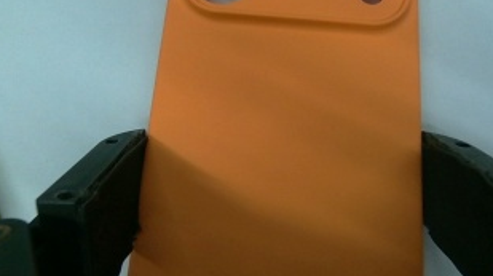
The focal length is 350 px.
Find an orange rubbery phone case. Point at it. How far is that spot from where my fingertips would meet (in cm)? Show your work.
Where the fingertips would meet: at (273, 143), depth: about 11.2 cm
Orange rubbery phone case: at (281, 192), depth: about 7.9 cm
Forward = object depth - fingertip depth = 7.9 - 11.2 = -3.3 cm
Right of the fingertips: about -0.1 cm
Down from the fingertips: about 0.9 cm
Straight-line distance = sqrt(forward^2 + right^2 + down^2) = sqrt((-3.3)^2 + (-0.1)^2 + 0.9^2) = 3.4 cm
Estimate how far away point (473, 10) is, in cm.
11.0
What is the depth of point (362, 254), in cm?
7.6
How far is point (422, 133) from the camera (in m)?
0.084
